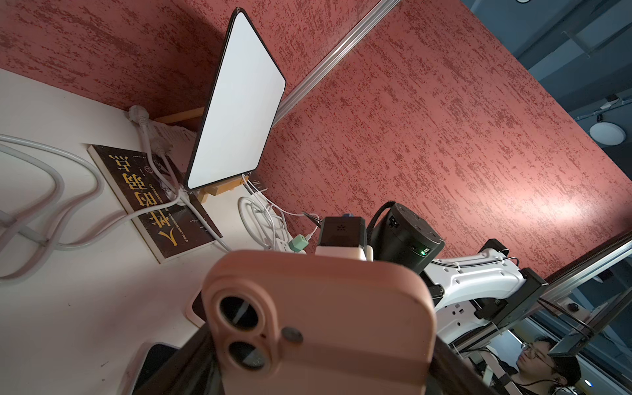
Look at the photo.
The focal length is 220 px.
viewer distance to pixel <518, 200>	72 centimetres
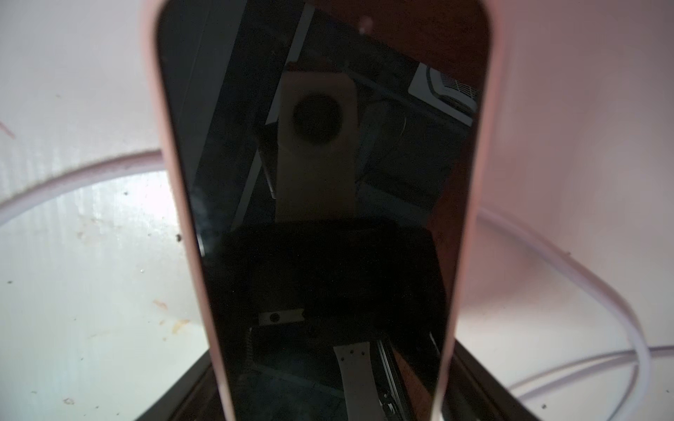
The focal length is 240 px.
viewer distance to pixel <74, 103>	6 centimetres
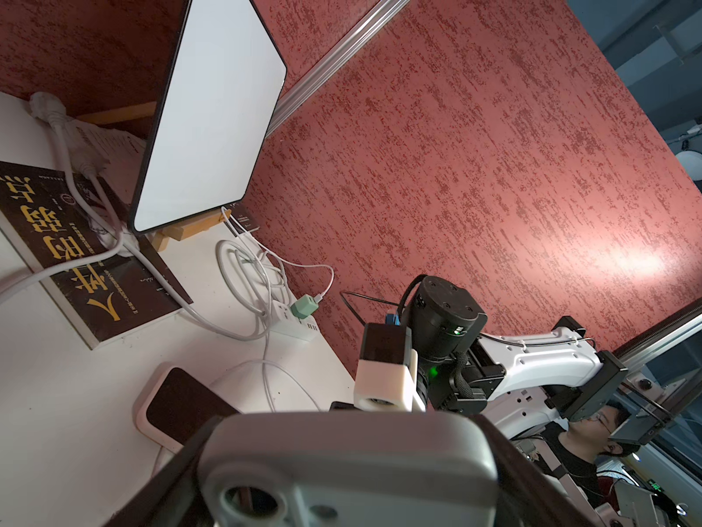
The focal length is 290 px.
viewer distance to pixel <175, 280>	41 centimetres
